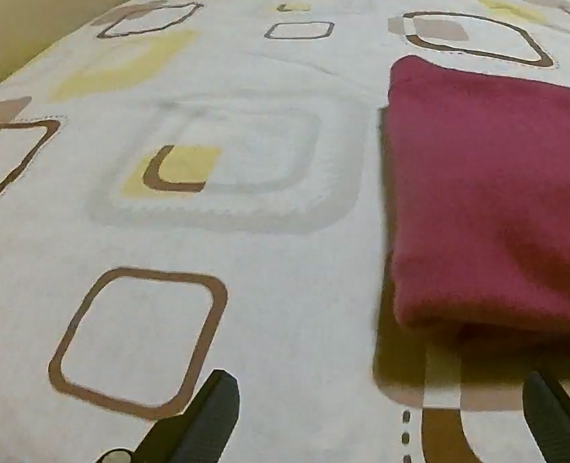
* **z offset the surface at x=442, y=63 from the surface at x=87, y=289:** 211 mm
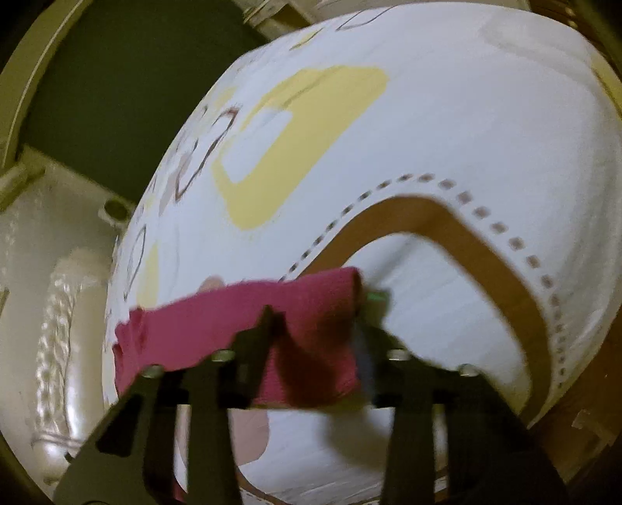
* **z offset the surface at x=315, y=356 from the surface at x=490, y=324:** 38 mm
